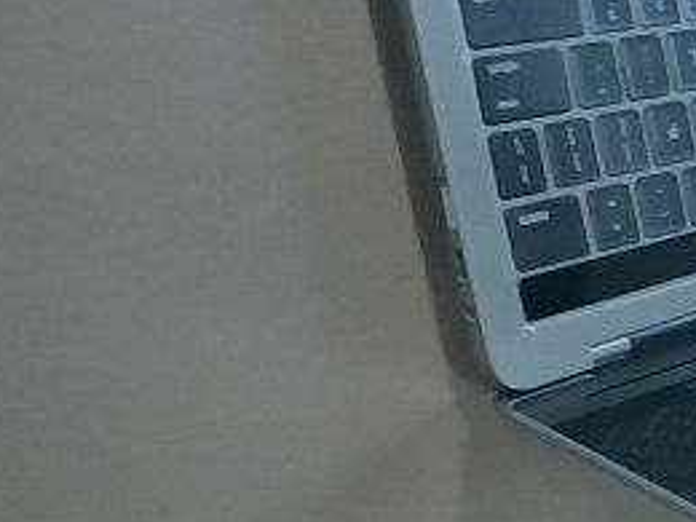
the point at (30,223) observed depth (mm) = 253
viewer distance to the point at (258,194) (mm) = 283
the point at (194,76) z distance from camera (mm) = 278
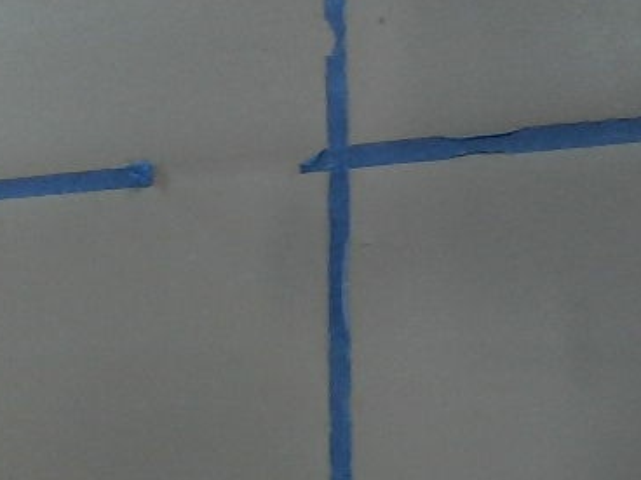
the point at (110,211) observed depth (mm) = 380
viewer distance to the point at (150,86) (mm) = 381
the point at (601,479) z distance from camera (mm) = 289
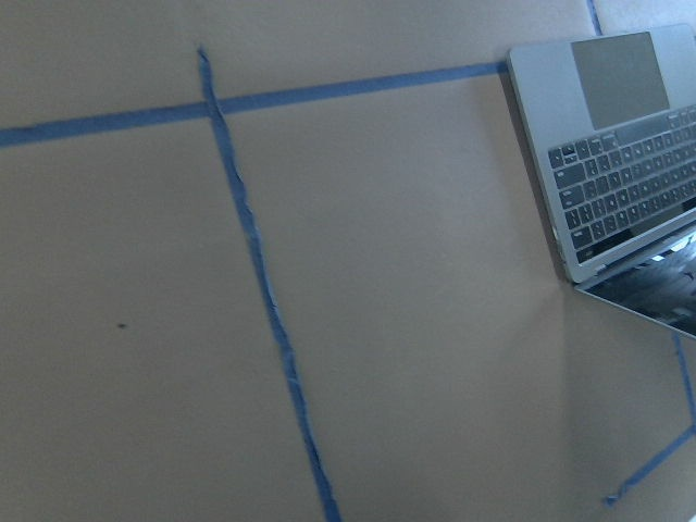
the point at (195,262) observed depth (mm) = 300
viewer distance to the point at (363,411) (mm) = 343
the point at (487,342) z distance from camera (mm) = 399
